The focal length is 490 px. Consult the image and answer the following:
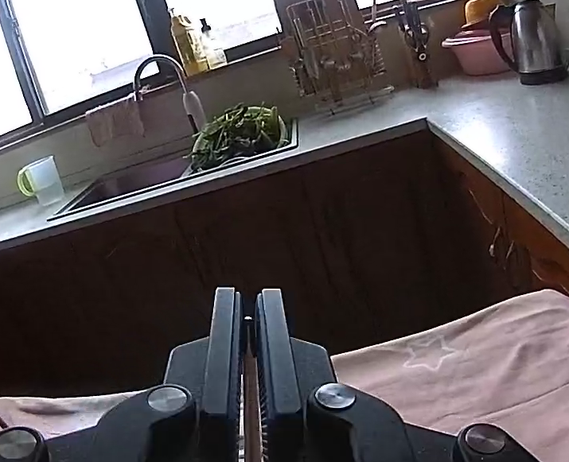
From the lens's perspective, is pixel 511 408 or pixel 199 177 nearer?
pixel 511 408

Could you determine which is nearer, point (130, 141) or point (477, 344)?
point (477, 344)

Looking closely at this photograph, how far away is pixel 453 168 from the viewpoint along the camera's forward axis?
41.84 inches

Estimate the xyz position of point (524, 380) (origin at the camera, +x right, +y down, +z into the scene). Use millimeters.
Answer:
(229, 146, 412)

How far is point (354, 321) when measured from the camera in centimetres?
142.0

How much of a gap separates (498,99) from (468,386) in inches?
35.56

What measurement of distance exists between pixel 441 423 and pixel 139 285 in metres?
1.135

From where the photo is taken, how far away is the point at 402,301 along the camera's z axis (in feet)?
4.541

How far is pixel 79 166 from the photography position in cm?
181.6

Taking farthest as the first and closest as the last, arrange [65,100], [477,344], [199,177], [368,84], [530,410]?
[65,100] → [368,84] → [199,177] → [477,344] → [530,410]

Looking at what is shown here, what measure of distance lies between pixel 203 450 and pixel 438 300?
1385 millimetres

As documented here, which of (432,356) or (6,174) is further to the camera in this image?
(6,174)

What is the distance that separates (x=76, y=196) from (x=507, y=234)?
4.489ft

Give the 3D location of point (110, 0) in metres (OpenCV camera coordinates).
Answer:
(-0.714, -0.946, 1.772)

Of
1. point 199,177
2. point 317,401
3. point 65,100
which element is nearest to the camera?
point 317,401

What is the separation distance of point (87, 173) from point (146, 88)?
16.59 inches

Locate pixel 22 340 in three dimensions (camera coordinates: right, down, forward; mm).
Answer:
(-885, 401, 1488)

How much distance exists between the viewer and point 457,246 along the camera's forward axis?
4.003 ft

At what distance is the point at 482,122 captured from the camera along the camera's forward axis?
99.3 cm

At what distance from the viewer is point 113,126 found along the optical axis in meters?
1.737

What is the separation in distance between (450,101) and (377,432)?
1318 mm

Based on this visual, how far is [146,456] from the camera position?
0.222 feet

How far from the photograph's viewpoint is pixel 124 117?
1.723 metres
